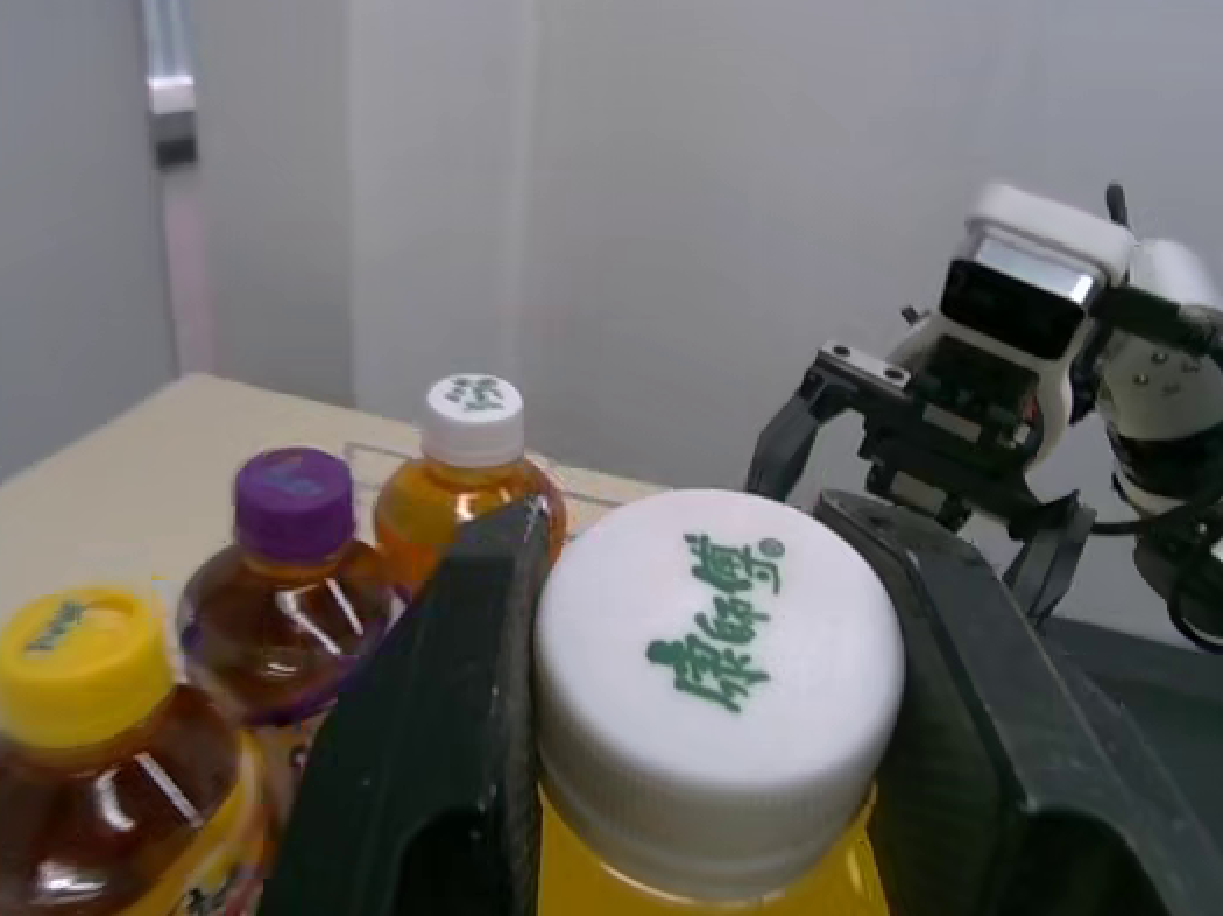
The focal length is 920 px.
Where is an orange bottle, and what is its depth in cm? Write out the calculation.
Position in the image: (471, 471)
Edges: (378, 501), (529, 460)
Apparent size = √((529 - 378)² + (501 - 460)²) = 156 px
Real size ≈ 5.0 cm
Distance from the camera = focal length · real size / apparent size = 920 · 5.0 / 156 = 29.5 cm
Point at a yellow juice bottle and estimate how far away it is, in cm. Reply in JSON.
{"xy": [720, 653], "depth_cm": 7.3}
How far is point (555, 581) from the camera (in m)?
0.080
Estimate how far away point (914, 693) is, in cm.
7.2
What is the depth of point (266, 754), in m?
0.242
